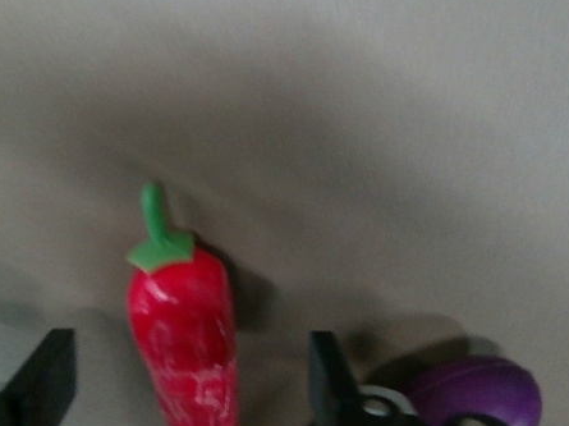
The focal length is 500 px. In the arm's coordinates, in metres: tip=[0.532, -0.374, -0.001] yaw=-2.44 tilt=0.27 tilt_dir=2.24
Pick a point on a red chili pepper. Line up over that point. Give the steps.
Red chili pepper: pixel (182, 312)
Going straight down, the gripper lands at: (192, 349)
Offset right in the image ~ -0.001 m
Offset up in the image ~ 0.028 m
Image right, in the arm's axes = (cos(yaw), sin(yaw)) = (cos(-2.44), sin(-2.44)) = (-0.764, -0.645)
Image up, in the arm's axes = (-sin(yaw), cos(yaw)) = (0.645, -0.764)
Move = offset right * image right + offset up * image up = -0.001 * (-0.764, -0.645) + 0.028 * (0.645, -0.764) = (0.019, -0.021) m
Target = tip + move = (0.532, -0.374) + (0.019, -0.021) = (0.551, -0.395) m
Distance to move = sqrt(0.019**2 + (-0.021)**2) = 0.028 m
Lined up before the move (within 0.02 m)? 0.028 >= 0.02, so no
